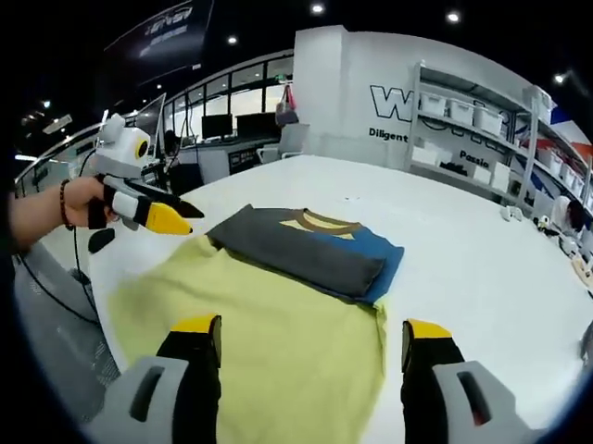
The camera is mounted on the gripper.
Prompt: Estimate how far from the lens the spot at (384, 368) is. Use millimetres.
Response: About 146 millimeters.

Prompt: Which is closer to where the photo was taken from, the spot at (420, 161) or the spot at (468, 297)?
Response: The spot at (468, 297).

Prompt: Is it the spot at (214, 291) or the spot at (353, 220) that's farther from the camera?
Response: The spot at (353, 220).

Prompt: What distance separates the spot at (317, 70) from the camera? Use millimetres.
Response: About 1958 millimeters.

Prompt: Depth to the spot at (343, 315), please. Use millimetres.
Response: About 209 millimeters.

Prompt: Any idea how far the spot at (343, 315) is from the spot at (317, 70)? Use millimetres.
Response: About 2846 millimeters.

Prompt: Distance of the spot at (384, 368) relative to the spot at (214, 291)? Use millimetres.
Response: About 221 millimeters.

